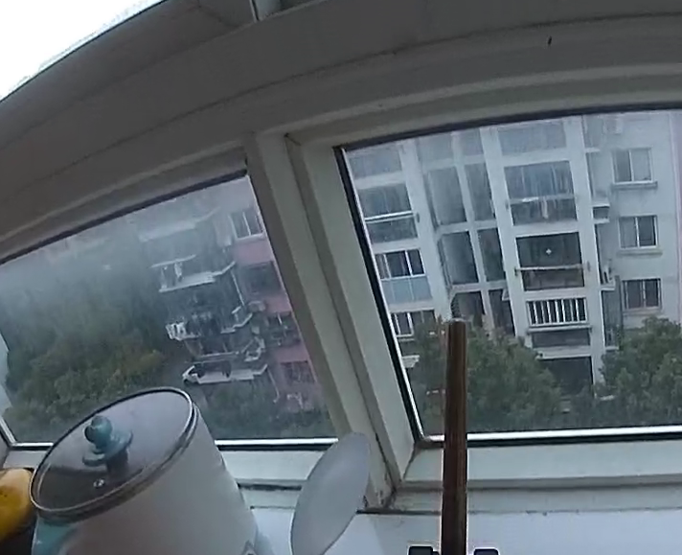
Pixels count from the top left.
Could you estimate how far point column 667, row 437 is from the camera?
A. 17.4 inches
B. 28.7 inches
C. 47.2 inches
A
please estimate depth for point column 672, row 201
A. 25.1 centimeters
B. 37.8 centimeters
B
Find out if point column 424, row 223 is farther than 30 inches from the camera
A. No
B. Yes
A
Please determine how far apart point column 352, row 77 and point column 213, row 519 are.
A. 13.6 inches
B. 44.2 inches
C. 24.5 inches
A
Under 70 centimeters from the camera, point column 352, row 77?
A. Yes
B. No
A
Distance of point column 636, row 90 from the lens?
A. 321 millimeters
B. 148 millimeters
A
